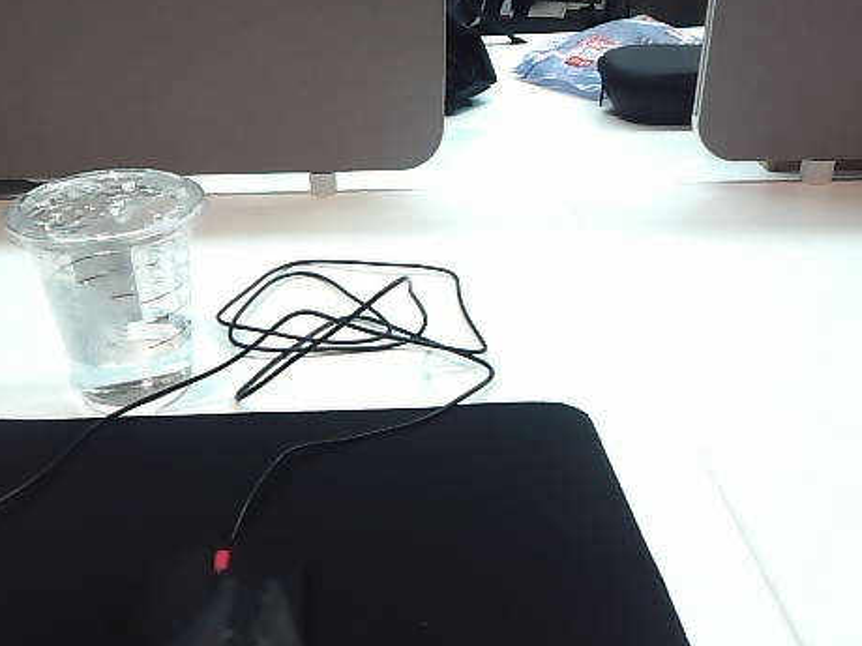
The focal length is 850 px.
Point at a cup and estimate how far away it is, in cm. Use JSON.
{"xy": [104, 234], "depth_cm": 37.7}
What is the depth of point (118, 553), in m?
0.34
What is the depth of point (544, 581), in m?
0.31
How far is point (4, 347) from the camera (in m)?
0.50
